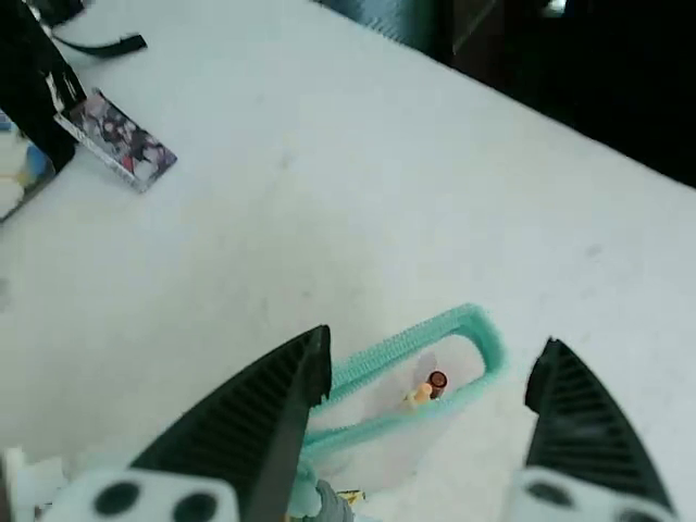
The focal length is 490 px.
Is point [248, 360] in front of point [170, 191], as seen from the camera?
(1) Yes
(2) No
1
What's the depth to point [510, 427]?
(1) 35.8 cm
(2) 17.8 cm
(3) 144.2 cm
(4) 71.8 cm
1
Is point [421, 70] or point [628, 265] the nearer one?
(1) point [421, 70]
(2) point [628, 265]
2
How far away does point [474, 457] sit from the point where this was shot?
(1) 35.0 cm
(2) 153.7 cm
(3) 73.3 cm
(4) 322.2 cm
1
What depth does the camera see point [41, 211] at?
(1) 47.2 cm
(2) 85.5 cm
1
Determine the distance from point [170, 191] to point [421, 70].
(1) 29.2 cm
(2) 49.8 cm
1
